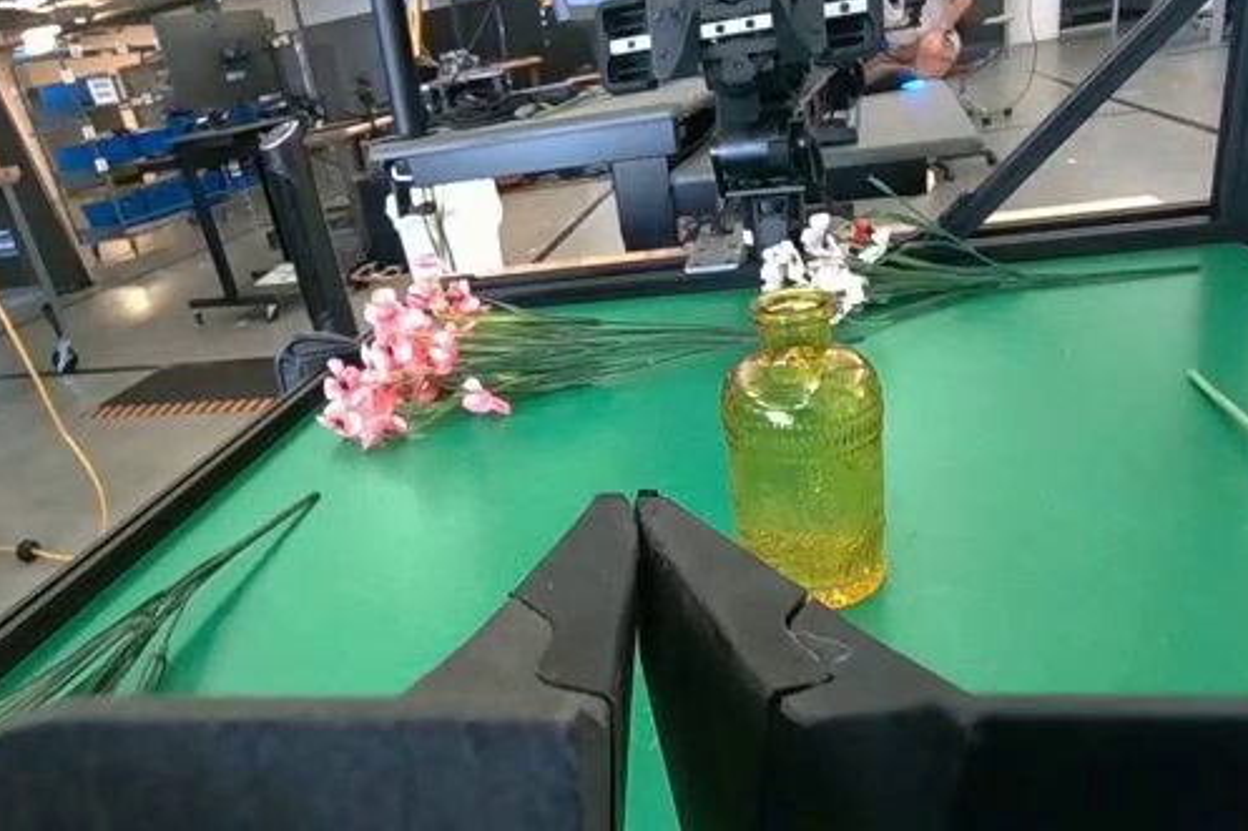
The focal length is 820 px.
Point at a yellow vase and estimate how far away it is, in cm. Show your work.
Position in the image: (802, 400)
Edges: (730, 449), (880, 447)
Span in the image = √((880 - 730)² + (449 - 447)²) = 150 px
Real span ≈ 5.8 cm
Depth = focal length × real span / span in the image = 820 × 5.8 / 150 = 31.7 cm
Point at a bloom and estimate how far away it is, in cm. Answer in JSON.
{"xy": [485, 402], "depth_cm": 57.2}
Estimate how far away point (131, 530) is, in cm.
48.2
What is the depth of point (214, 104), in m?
3.866
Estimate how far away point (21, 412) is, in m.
3.420
